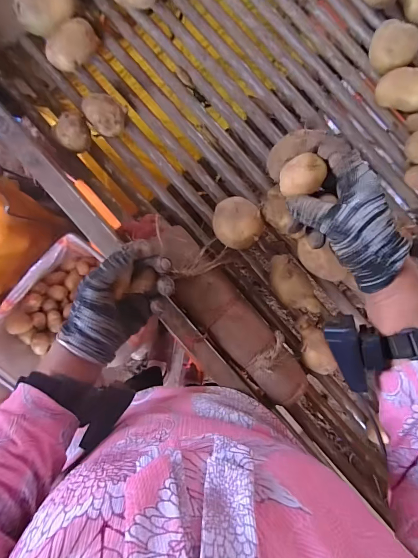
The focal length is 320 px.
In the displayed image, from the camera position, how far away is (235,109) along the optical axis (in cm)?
48.6

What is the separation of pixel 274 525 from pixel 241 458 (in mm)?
46

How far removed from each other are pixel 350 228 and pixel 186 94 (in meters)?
0.35

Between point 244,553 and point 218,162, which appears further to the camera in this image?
point 218,162

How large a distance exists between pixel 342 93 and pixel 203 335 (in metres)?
0.41

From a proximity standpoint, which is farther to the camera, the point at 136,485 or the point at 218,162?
the point at 218,162

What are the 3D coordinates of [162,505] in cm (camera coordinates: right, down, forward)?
(-2.6, 12.7, 17.8)

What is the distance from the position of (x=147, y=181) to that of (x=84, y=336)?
0.24 metres

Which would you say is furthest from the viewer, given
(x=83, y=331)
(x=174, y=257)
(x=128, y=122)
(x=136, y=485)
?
(x=128, y=122)

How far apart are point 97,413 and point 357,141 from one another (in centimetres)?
50.9

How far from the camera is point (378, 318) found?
0.29 m

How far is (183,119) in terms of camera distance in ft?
1.58

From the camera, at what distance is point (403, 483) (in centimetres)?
27.7

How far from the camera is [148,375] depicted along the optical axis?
1031 mm

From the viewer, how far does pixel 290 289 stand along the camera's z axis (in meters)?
0.43

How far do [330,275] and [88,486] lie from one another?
13.48 inches

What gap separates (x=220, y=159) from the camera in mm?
477

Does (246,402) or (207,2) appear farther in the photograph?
(207,2)

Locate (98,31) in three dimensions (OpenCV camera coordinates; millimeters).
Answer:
(-159, -356, 485)

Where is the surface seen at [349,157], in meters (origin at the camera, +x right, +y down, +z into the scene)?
(0.121, -0.104, 0.276)

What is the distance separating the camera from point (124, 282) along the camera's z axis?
36.3 centimetres

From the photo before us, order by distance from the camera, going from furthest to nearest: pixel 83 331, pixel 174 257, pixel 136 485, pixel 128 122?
pixel 128 122
pixel 174 257
pixel 83 331
pixel 136 485

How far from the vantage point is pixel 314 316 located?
0.42 m
